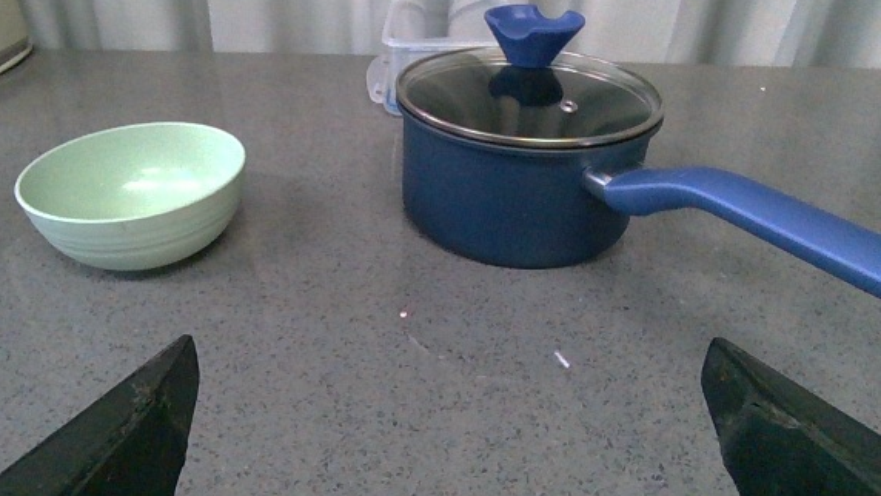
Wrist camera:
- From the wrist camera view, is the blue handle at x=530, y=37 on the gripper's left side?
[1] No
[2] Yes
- [1] No
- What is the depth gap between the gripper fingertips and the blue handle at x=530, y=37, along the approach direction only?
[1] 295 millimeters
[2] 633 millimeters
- [1] 295 millimeters
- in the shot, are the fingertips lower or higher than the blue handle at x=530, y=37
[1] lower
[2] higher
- [1] lower
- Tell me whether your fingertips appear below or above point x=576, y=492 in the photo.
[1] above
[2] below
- [1] above
